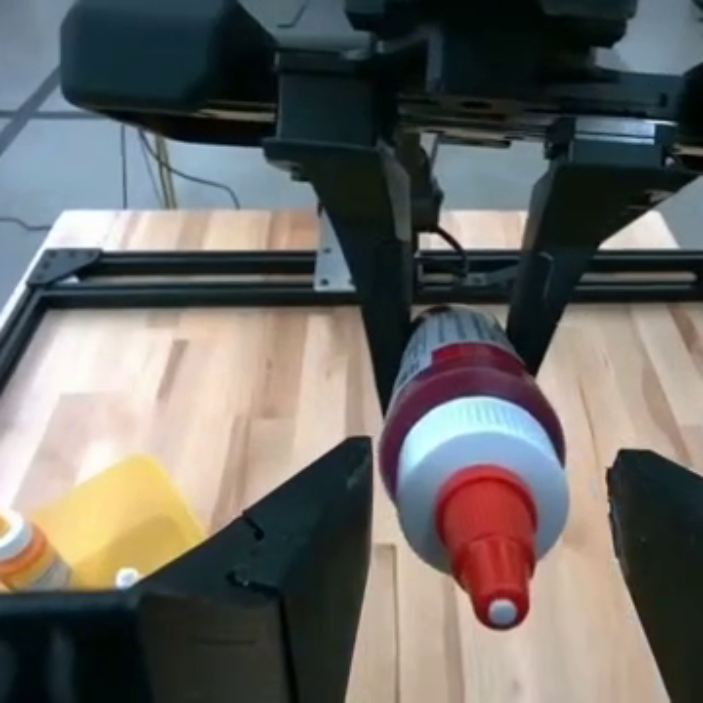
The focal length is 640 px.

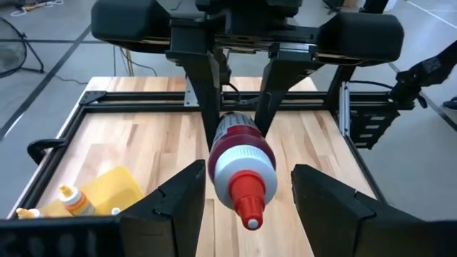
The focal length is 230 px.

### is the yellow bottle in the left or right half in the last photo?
left

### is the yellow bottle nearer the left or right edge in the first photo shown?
left

